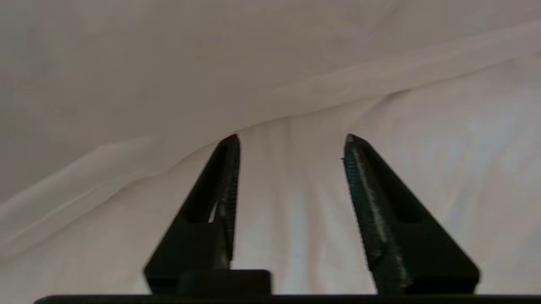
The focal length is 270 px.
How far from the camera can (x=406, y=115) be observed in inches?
8.23

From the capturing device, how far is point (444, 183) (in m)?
0.20

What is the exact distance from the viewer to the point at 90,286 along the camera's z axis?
188 mm

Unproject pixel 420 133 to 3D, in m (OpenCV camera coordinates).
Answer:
(0.113, -0.015, 0.206)

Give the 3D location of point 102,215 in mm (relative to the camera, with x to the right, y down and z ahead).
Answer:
(-121, 45, 193)

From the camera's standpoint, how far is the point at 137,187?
0.645ft

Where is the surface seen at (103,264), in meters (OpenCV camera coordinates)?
(-0.118, 0.079, 0.190)

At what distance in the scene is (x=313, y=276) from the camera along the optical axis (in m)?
0.19

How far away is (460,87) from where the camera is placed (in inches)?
8.31

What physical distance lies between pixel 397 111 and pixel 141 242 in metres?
0.21

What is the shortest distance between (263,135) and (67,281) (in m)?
0.17

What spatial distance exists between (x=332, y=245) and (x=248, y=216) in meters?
0.06

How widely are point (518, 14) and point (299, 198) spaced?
180 mm

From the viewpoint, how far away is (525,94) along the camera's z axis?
0.21 m

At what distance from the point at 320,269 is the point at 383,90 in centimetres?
13.7

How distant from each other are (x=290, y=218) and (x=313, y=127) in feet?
0.23

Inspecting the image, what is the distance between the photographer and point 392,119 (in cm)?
20.9

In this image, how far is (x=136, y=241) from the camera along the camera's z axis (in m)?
0.19
